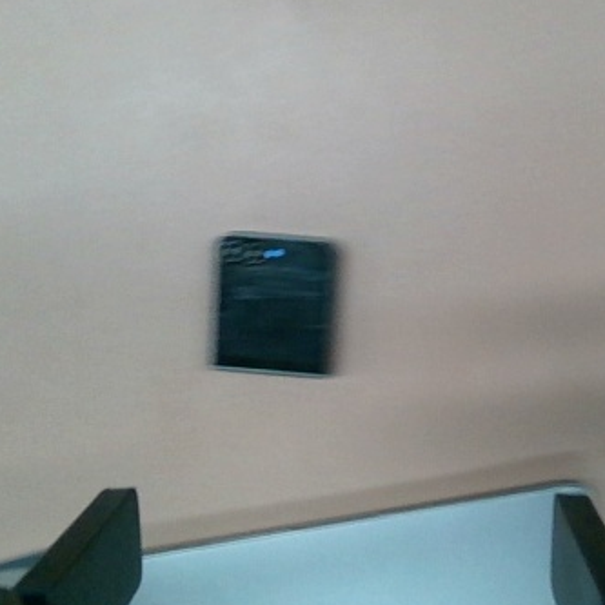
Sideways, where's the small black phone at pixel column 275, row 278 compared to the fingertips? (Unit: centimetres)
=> Best guess: 6.2 centimetres to the left.
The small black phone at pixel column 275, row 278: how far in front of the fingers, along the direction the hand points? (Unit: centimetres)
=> Still 26.7 centimetres.
